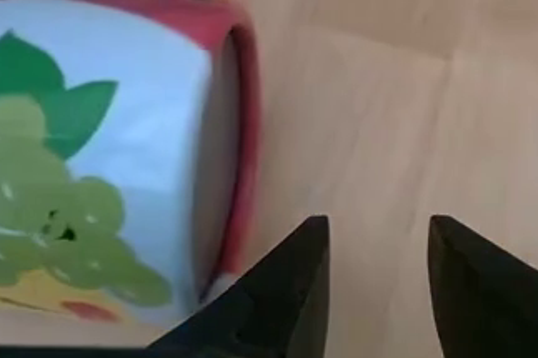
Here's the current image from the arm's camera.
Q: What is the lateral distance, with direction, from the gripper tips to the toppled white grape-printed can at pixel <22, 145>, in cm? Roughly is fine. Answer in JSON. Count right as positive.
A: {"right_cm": -5}
